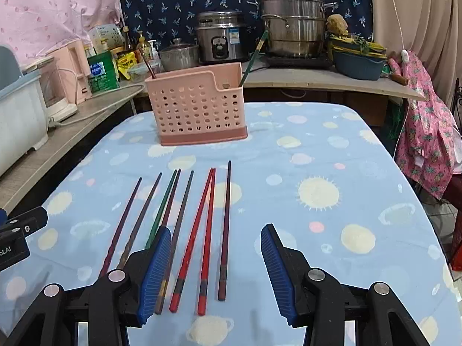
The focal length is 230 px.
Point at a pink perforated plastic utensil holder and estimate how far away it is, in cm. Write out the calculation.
Pixel: (198, 107)
Edge pixels: (152, 110), (244, 100)
Span in the image = √((244 − 152)² + (110 − 100)²) = 93 px
Real span ≈ 18.2 cm
Distance = focal length × real span / span in the image = 230 × 18.2 / 93 = 45.0 cm
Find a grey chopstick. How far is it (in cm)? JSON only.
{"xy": [182, 211], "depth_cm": 31.5}
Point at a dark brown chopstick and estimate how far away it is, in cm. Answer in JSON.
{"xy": [225, 230], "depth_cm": 27.9}
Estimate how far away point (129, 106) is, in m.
0.77
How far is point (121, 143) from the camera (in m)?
0.53
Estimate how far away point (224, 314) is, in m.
0.20
